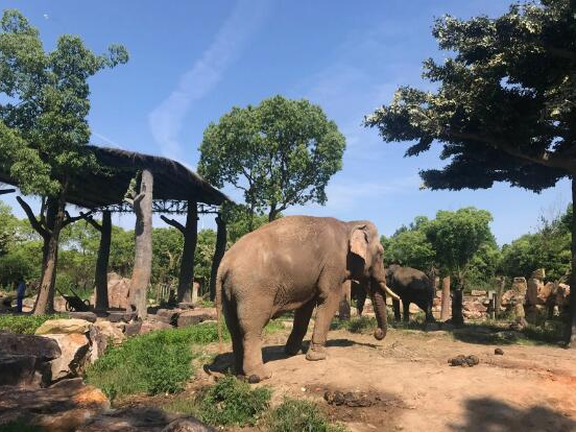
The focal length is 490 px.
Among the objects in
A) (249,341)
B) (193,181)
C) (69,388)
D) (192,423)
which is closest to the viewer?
(192,423)

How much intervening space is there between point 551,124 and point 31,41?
57.6ft

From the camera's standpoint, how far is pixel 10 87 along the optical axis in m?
18.0

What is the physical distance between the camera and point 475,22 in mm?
13237

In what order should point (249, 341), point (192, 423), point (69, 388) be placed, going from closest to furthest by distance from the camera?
1. point (192, 423)
2. point (69, 388)
3. point (249, 341)

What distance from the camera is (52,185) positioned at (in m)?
17.8

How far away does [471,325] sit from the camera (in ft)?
51.6

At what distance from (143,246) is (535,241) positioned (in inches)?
919

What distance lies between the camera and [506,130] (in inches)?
503

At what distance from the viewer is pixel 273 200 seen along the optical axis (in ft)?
79.4

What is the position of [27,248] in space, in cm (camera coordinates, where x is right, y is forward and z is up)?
(-2436, 4591, -307)

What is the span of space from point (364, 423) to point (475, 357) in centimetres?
313

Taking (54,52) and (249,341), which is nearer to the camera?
(249,341)

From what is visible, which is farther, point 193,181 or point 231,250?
point 193,181

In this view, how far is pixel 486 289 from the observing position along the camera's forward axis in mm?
36157

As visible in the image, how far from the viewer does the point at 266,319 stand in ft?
28.2

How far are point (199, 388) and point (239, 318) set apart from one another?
154 cm

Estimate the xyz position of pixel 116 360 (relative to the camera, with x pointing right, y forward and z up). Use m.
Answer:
(-3.84, 11.01, -3.23)

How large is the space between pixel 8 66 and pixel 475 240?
30034 millimetres

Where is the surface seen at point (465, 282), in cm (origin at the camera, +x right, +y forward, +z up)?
(1336, 3730, -498)

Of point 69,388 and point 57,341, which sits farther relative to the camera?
point 57,341

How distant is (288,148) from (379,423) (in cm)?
1912

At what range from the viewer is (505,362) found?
28.9 ft
